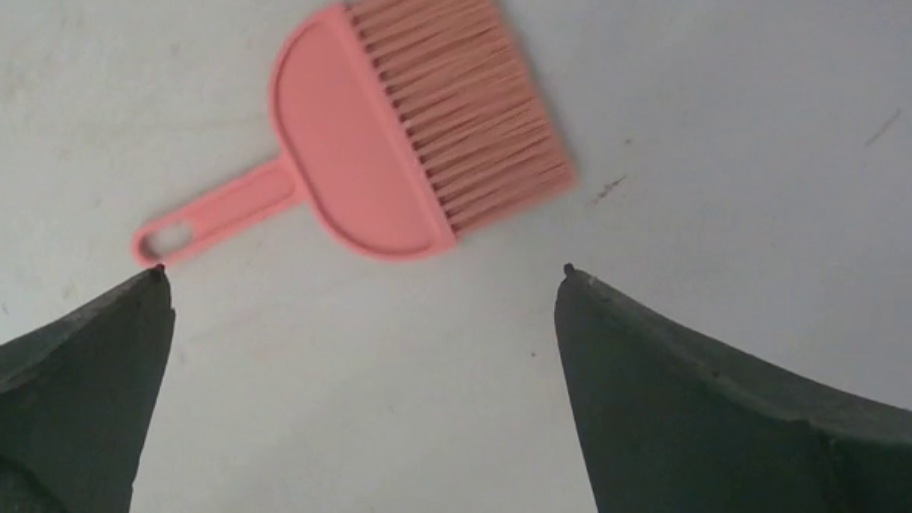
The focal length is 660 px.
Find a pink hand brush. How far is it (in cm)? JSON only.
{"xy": [421, 149], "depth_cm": 30.2}
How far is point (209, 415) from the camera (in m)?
0.305
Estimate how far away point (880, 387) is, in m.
0.327
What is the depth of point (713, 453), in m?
0.081
